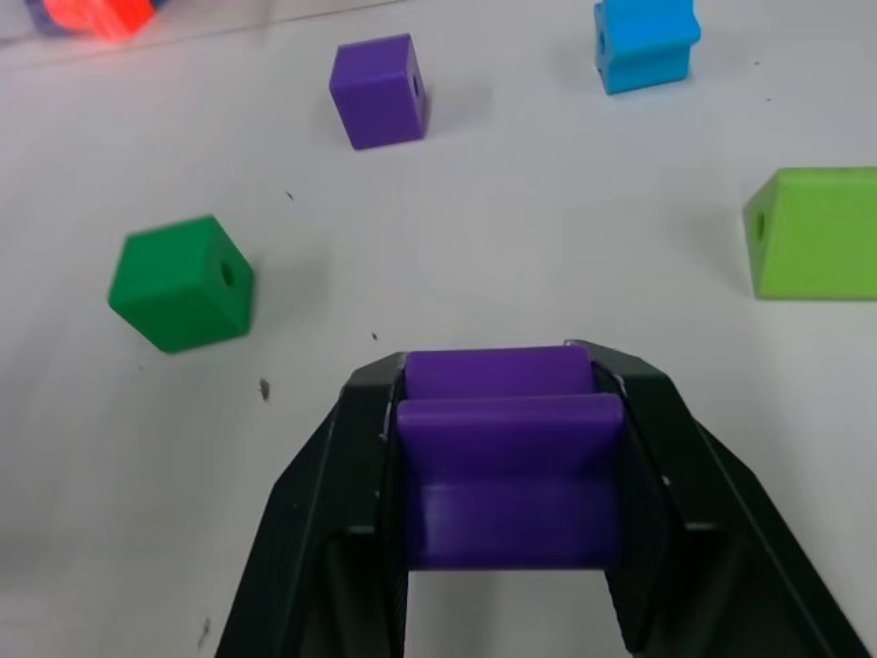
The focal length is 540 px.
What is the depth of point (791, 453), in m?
0.12
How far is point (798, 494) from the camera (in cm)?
11.3
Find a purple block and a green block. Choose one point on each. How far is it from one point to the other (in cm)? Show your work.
Purple block: at (376, 85), depth: about 19.1 cm
Green block: at (181, 288), depth: about 15.1 cm
Gap in the image plane: about 9.0 cm
Depth gap = 19.1 - 15.1 = 4.0 cm
Distance = sqrt(gap in the image plane^2 + depth gap^2) = sqrt(9.0^2 + 4.0^2) = 9.8 cm
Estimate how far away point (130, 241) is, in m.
0.16
